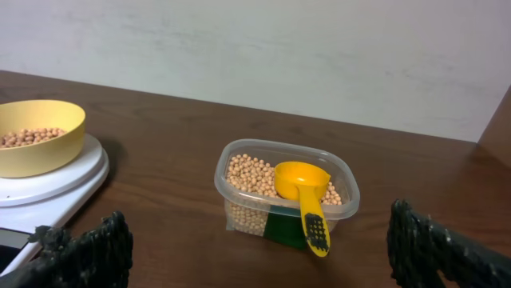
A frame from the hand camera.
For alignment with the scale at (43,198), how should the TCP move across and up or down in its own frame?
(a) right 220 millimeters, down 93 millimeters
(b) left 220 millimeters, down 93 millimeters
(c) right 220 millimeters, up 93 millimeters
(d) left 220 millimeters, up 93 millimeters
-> b
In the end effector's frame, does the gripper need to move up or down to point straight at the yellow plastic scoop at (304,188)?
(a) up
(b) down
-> b
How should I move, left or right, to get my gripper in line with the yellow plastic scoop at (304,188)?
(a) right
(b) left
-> a
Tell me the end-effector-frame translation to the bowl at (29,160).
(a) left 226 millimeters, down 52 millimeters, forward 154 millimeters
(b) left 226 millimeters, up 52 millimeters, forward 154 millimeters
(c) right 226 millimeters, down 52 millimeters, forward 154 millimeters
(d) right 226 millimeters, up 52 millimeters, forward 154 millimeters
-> a
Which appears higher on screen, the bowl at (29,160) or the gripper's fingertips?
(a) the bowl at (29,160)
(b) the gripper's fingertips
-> a
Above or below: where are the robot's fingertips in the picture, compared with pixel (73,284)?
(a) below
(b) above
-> b
